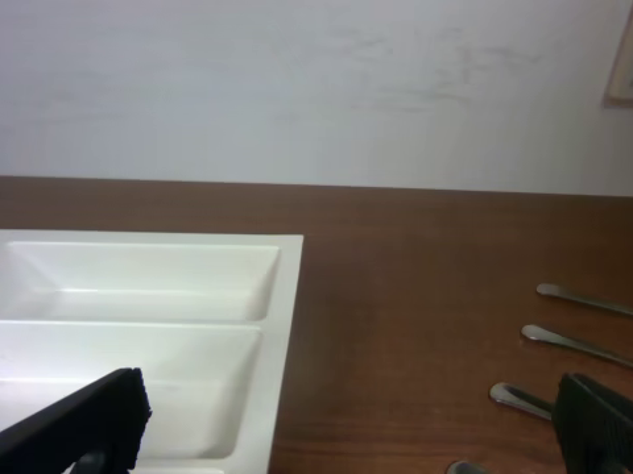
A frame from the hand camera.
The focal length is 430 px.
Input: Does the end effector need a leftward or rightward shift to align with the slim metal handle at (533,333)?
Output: right
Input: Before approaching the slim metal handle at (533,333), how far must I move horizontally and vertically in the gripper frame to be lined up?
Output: 154 mm to the right, 152 mm down
